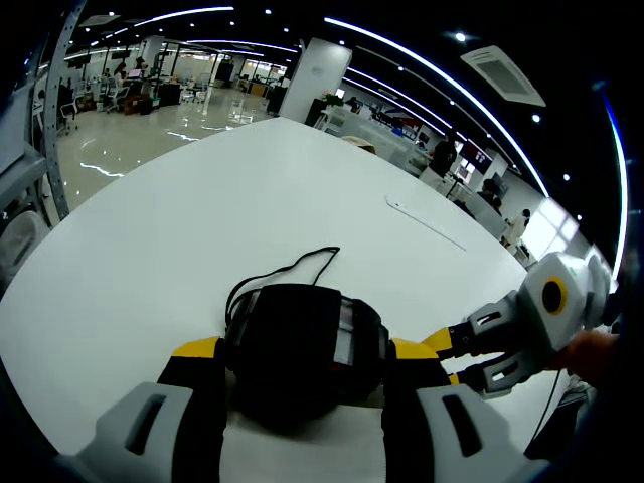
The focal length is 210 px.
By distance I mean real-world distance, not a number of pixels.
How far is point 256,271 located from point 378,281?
148 mm

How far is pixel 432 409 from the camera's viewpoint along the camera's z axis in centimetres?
4.8

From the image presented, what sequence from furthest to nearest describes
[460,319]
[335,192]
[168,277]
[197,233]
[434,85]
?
[434,85] > [335,192] > [460,319] > [197,233] > [168,277]

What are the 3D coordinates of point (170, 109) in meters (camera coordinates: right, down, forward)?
(-3.028, -2.934, 3.106)

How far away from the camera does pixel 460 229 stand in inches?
25.27

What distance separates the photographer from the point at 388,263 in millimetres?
290

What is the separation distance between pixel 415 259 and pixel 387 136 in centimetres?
110.2

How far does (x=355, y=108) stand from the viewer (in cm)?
489.6

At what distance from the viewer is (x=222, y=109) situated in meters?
3.67

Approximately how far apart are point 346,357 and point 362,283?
166 mm

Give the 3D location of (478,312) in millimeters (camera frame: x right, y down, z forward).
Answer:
(144, 57, 136)

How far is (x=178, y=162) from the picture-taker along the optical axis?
283 millimetres

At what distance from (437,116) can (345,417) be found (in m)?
6.79

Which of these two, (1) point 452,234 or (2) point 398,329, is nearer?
(2) point 398,329

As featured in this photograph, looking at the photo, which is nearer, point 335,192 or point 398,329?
point 398,329

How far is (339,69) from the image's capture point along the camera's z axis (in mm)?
3890

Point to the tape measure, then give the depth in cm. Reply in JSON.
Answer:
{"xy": [302, 338], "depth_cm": 8.1}

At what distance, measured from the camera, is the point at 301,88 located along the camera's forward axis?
4.20 m
